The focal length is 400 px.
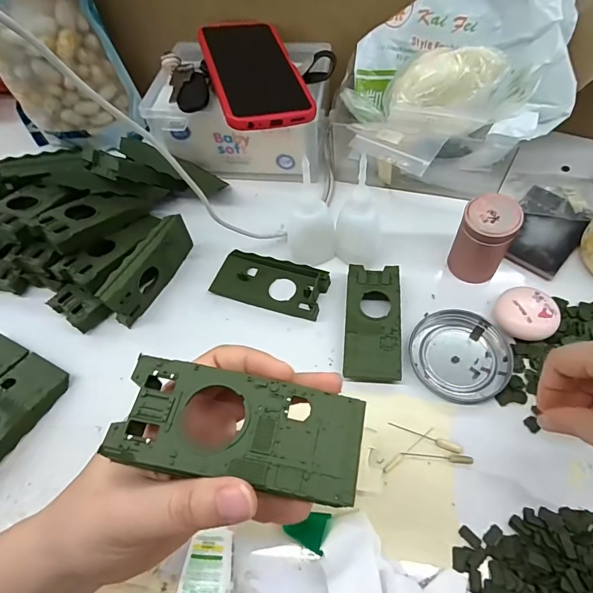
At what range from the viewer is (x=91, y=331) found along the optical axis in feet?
1.21

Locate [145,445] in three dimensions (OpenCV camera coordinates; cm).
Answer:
(-6.1, 6.1, 16.8)

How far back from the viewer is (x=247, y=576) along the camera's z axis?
25.7 centimetres

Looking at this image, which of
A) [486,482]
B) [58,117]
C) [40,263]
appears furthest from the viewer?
[58,117]

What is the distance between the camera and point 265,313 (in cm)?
37.0

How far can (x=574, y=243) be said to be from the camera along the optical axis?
1.211 feet

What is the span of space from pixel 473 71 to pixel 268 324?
0.903 feet

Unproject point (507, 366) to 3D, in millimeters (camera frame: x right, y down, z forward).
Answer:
(169, 56, 313)

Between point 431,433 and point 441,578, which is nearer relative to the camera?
point 441,578

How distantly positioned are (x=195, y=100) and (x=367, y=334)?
0.28 meters

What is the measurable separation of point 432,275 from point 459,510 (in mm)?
197

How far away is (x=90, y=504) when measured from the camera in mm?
169

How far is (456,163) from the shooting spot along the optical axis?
40.4cm

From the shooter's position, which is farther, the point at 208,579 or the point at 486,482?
the point at 486,482

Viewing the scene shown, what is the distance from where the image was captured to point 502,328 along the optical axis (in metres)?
0.33

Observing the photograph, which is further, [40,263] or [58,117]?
[58,117]

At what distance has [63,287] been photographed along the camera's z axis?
37.9 cm

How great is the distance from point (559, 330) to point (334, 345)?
0.611 ft

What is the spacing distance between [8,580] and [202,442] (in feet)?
0.39

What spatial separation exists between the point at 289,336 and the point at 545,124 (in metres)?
0.31

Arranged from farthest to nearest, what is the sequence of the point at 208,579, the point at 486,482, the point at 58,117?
the point at 58,117
the point at 486,482
the point at 208,579

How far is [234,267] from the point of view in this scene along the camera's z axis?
39.2 centimetres

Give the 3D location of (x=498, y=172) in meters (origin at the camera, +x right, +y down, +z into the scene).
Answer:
(0.197, -0.120, 0.388)
